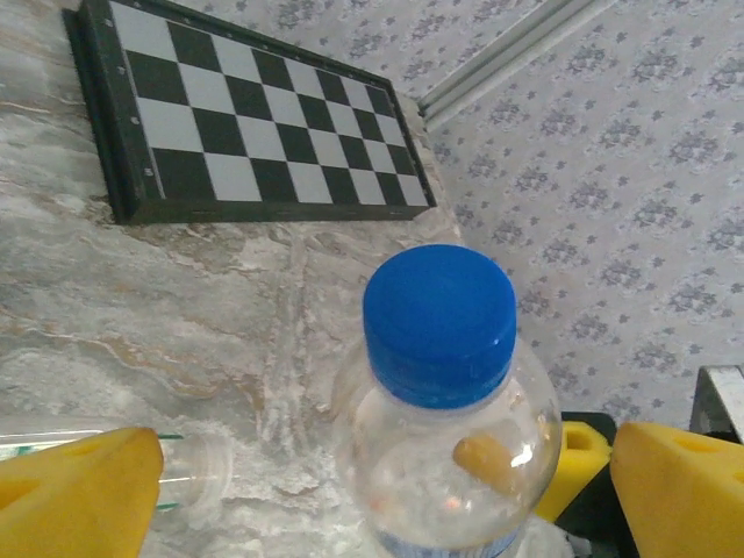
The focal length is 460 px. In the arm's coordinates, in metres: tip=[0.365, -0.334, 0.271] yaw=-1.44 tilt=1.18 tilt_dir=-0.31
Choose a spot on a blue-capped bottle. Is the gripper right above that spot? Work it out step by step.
Blue-capped bottle: at (435, 384)
Spot straight below the gripper: (57, 512)
Error right in the picture ~ -0.004 m
Error up in the picture ~ 0.010 m
Picture right, in the arm's axes = (cos(yaw), sin(yaw)) = (cos(-1.44), sin(-1.44)) = (0.130, -0.991)
Picture up, in the arm's axes = (-sin(yaw), cos(yaw)) = (0.991, 0.130)
Move = error right * picture right + error up * picture up = -0.004 * (0.130, -0.991) + 0.010 * (0.991, 0.130) = (0.009, 0.005) m
Goal = tip + move = (0.365, -0.334) + (0.009, 0.005) = (0.374, -0.329) m
Length of the move = sqrt(0.009**2 + 0.005**2) = 0.010 m
Lined up (within 0.02 m)? 0.010 < 0.02, so yes
